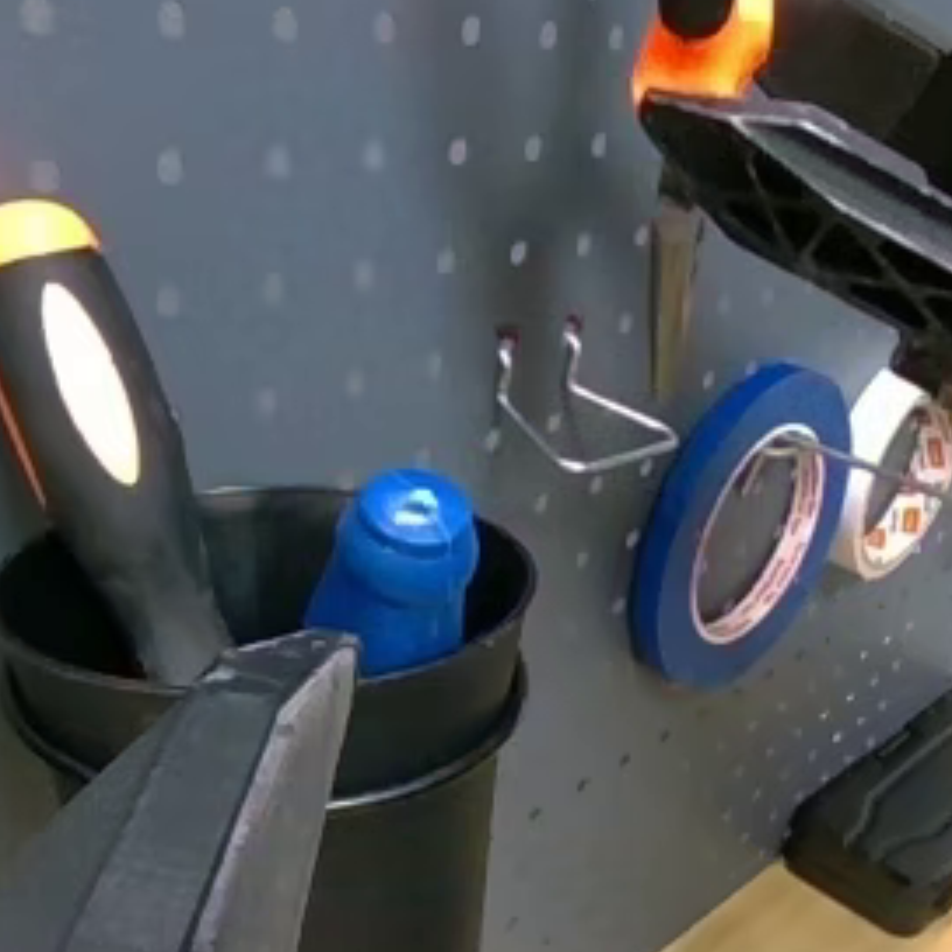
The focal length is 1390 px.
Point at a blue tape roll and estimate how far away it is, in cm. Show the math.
Location: (740, 523)
Opposite edges: (675, 685), (810, 370)
Apparent size = √((810 − 675)² + (685 − 370)²) = 343 px
True size ≈ 11.4 cm
Depth = focal length × true size ÷ apparent size = 1390 × 11.4 ÷ 343 = 46.2 cm
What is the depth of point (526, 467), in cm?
37.5
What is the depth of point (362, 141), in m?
0.289
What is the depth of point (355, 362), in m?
0.309
